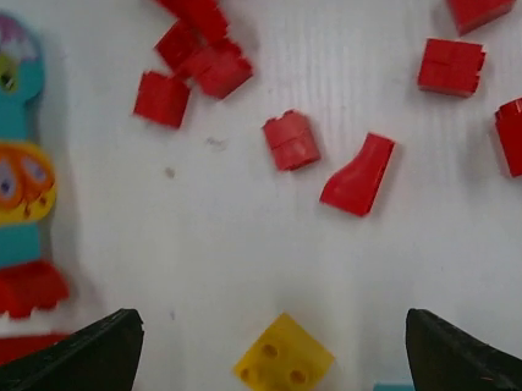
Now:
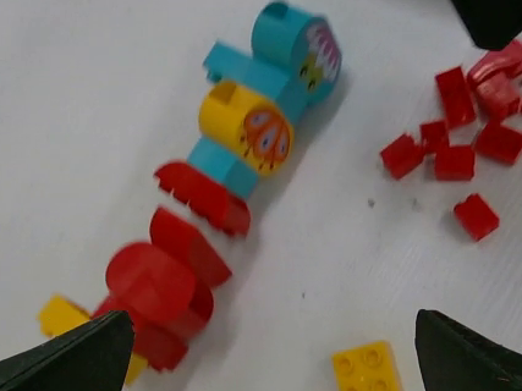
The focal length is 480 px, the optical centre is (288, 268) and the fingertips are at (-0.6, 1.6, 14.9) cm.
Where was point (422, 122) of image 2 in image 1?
[155, 44]
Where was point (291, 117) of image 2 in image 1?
[16, 134]
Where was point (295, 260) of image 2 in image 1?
[141, 284]
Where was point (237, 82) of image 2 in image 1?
out of view
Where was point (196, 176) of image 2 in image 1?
out of view
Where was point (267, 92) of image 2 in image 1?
out of view
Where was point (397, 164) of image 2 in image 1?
[165, 112]
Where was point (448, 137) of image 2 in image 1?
[196, 40]
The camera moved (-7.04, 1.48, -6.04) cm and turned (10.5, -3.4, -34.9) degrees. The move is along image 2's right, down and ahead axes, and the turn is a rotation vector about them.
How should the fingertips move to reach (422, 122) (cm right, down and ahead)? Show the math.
Match in image 1: (155, 44)
Lens distortion: small
With the camera's turn undone = (155, 44) rotated by (-10.5, 3.4, 34.9) degrees = (307, 116)
Disparity in x = 307 - 422 = -115 px
Pixels from centre = 307 - 288 = 19 px
Depth = (focal length × move right - pixels from centre × move ahead) / disparity = (480 × (-7.04) - 19 × (-6.04)) / (-115) = (-3379.2 - (-114.76)) / (-115) = -3264.44 / (-115) = 28.4 cm
Right of the camera = (x - centre x) × depth / focal length = (422 - 288) × 28.4 / 480 = 7.9 cm
Down from the camera = (y - centre y) × depth / focal length = (122 - 268) × 28.4 / 480 = -8.6 cm
Offset = (right, down, depth) - fingertips = (7.9, -8.6, 28.4) - (-0.6, 1.6, 14.9) = (8.5, -10.2, 13.5) cm
Between the fingers? no
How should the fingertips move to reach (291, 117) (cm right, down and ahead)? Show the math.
Match in image 1: (16, 134)
Lens distortion: small
With the camera's turn undone = (16, 134) rotated by (-10.5, 3.4, 34.9) degrees = (154, 111)
Disparity in x = 154 - 291 = -137 px
Pixels from centre = 154 - 288 = -134 px
Depth = (focal length × move right - pixels from centre × move ahead) / disparity = (480 × (-7.04) - (-134) × (-6.04)) / (-137) = (-3379.2 - 809.36) / (-137) = -4188.56 / (-137) = 30.6 cm
Right of the camera = (x - centre x) × depth / focal length = (291 - 288) × 30.6 / 480 = 0.2 cm
Down from the camera = (y - centre y) × depth / focal length = (117 - 268) × 30.6 / 480 = -9.6 cm
Offset = (right, down, depth) - fingertips = (0.2, -9.6, 30.6) - (-0.6, 1.6, 14.9) = (0.8, -11.2, 15.7) cm
Between the fingers? no
